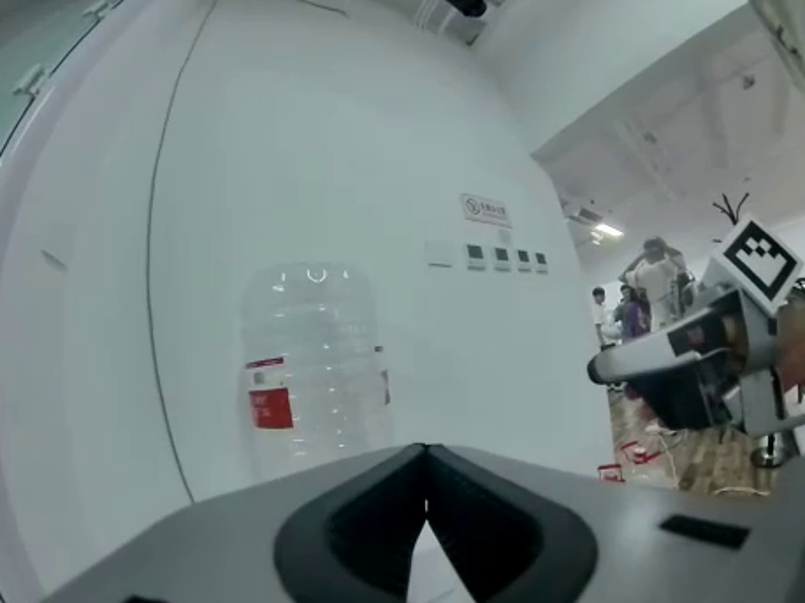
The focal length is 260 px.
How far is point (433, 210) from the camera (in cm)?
87.5
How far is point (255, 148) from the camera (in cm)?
61.2
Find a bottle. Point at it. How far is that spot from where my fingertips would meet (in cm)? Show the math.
Where the fingertips would meet: at (432, 440), depth ≈ 11.0 cm
Bottle: at (310, 371), depth ≈ 36.5 cm
Ahead = object depth - fingertip depth = 36.5 - 11.0 = 25.5 cm
Right of the fingertips ≈ -15.9 cm
Down from the fingertips ≈ 2.3 cm
Total distance = sqrt(ahead^2 + right^2 + down^2) = sqrt(25.5^2 + (-15.9)^2 + 2.3^2) = 30.1 cm
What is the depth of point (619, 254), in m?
4.82
